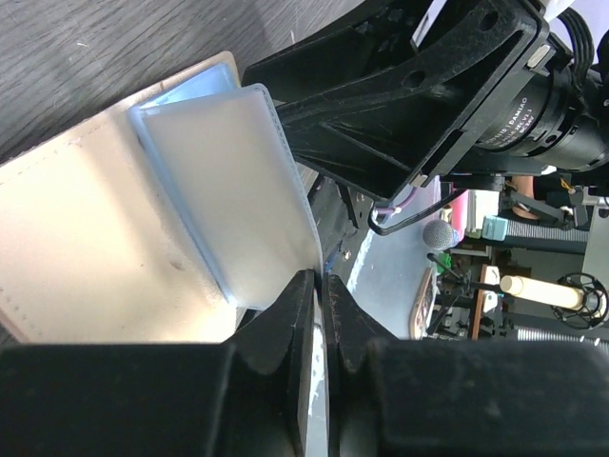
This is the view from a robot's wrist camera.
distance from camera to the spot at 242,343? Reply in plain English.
That's 8.3 cm.
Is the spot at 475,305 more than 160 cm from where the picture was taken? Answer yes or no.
yes
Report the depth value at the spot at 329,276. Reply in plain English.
About 13.8 cm from the camera.
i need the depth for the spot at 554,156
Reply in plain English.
About 22.5 cm.
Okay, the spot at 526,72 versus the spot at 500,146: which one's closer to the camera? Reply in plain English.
The spot at 526,72 is nearer.
